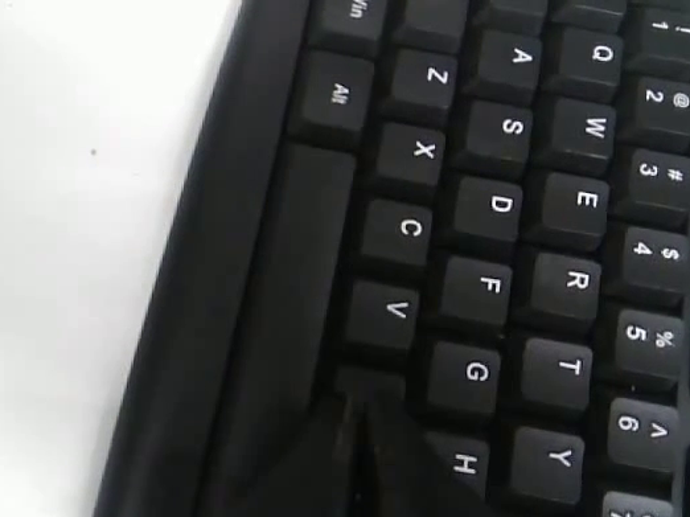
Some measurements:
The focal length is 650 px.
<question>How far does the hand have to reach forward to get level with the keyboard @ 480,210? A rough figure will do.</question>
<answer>4 centimeters</answer>
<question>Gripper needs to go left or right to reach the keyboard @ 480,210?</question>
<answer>right</answer>
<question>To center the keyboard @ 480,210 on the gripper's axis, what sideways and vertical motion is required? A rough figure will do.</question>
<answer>right: 3 centimeters; up: 4 centimeters</answer>
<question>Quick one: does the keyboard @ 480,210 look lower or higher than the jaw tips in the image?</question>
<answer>higher</answer>
